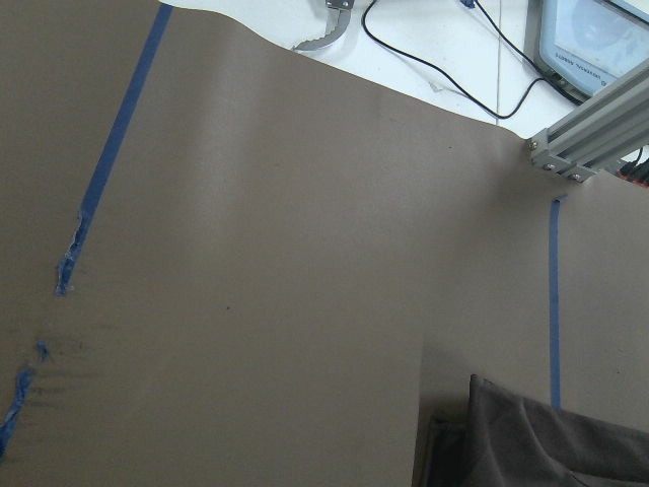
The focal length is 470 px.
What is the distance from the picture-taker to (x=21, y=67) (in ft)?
1.125

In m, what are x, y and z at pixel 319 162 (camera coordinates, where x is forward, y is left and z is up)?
(0.400, 0.004, 0.071)

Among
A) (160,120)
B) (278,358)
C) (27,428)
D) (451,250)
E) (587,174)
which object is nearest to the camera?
(27,428)

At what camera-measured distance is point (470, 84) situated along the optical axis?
0.638 meters

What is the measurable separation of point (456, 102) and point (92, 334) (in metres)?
0.515

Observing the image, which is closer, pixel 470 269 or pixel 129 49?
pixel 129 49

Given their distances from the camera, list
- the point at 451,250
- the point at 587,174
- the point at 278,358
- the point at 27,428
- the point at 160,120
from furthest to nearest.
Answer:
the point at 587,174 > the point at 451,250 > the point at 160,120 > the point at 278,358 > the point at 27,428

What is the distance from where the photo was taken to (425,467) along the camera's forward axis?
1.141 feet

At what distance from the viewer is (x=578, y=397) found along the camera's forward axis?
413 mm

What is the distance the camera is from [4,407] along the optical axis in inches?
10.95

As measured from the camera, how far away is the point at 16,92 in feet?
1.103

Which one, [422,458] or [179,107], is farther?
[179,107]

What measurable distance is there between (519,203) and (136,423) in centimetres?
38.0

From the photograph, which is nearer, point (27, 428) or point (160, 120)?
point (27, 428)

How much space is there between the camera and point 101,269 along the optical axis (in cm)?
31.9

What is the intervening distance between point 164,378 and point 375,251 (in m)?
0.188

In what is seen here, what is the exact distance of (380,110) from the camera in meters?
0.439

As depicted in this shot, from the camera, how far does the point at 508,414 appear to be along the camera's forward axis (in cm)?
37.8

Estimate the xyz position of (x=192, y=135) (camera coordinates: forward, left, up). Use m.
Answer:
(0.370, 0.104, 0.087)

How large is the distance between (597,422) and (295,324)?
0.924ft

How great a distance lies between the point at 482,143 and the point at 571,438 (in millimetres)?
278

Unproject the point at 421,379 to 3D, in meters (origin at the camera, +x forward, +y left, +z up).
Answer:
(0.370, -0.076, -0.105)

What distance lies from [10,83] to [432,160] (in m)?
0.344
